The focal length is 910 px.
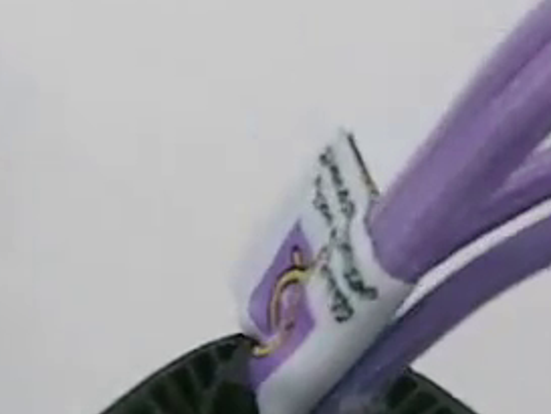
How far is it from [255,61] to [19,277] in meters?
0.226

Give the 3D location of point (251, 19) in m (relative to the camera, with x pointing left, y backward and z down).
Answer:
(0.012, -0.460, -0.095)

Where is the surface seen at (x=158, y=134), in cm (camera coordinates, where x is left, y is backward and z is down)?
(6.4, -50.9, -4.0)

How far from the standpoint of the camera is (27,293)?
1.932ft

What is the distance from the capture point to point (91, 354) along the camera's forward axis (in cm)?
57.1

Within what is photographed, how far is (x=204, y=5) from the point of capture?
1.551ft

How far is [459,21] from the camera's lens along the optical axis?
402 millimetres

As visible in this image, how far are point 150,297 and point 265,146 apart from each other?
0.125 m

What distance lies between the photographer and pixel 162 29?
0.491 metres

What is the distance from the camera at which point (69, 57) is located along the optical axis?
20.82 inches

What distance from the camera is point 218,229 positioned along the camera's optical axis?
1.653 feet

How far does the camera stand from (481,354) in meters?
0.443

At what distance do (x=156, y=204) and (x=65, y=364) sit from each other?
0.131 metres

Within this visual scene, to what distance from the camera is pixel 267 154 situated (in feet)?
1.562

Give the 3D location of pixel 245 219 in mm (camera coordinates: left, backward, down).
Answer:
(16, -494, 6)

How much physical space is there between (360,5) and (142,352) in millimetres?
250
